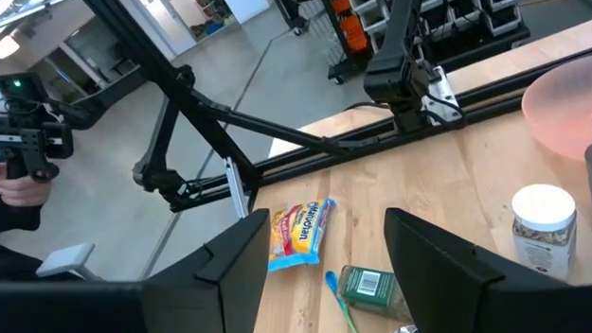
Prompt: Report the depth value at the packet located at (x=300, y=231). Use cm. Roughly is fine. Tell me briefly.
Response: Looks like 47 centimetres.

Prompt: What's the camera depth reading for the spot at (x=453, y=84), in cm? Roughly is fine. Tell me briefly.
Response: It's about 60 centimetres away.

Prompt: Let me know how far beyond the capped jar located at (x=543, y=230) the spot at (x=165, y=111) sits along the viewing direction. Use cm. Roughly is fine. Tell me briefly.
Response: 37 centimetres, approximately.

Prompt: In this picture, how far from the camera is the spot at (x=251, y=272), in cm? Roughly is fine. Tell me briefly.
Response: Close to 8 centimetres.

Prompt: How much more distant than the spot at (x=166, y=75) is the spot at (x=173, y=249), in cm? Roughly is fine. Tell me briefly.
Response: Something like 159 centimetres.

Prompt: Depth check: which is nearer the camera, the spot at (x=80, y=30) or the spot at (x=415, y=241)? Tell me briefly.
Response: The spot at (x=415, y=241) is the nearer one.

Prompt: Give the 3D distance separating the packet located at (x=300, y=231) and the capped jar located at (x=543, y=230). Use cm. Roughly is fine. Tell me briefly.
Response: My estimate is 30 centimetres.

